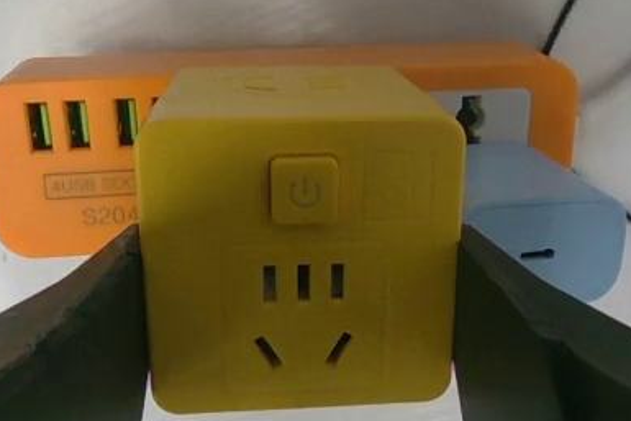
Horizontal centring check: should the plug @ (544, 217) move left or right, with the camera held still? left
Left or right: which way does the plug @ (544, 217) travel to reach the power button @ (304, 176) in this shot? left
